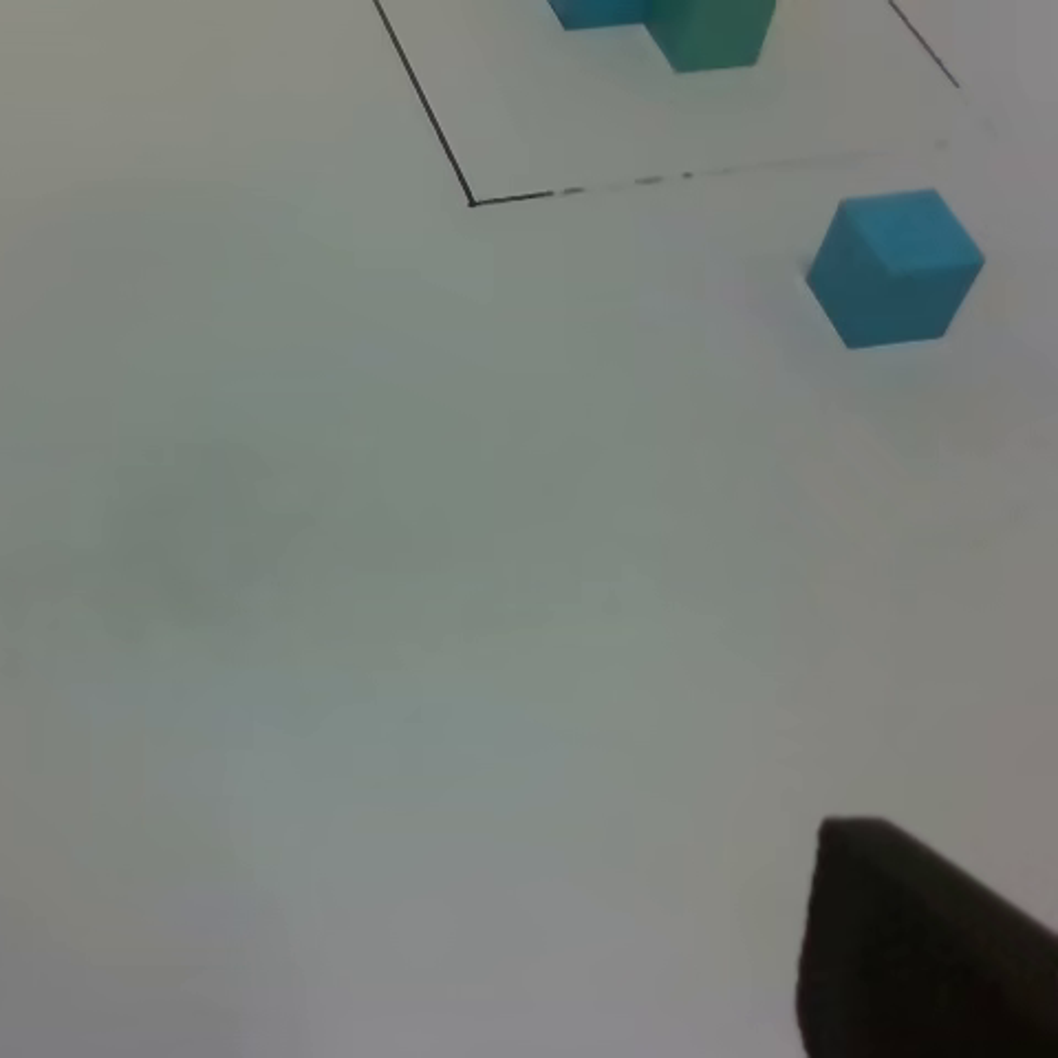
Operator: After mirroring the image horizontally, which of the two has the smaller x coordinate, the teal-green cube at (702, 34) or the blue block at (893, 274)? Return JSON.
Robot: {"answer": "the blue block"}
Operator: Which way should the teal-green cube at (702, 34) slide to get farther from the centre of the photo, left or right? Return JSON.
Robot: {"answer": "right"}
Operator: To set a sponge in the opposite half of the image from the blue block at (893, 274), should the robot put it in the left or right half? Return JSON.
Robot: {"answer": "left"}
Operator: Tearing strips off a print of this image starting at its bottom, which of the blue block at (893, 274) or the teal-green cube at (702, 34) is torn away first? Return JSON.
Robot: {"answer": "the blue block"}
